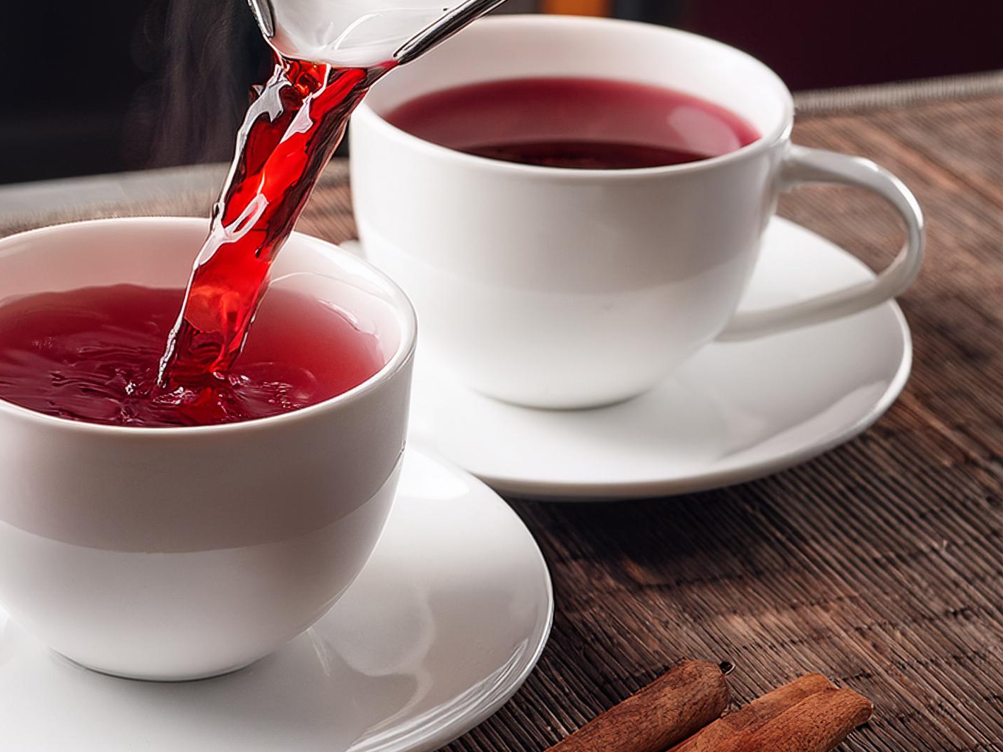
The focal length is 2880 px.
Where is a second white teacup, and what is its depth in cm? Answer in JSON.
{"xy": [594, 229], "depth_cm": 61.4}
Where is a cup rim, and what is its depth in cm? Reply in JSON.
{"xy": [164, 431], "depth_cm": 49.6}
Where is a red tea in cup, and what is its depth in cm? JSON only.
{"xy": [130, 349], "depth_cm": 56.5}
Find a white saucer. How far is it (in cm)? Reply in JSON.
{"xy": [147, 733], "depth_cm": 51.5}
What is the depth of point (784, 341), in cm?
67.2
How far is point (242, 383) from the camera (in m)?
0.555
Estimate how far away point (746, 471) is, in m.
0.606
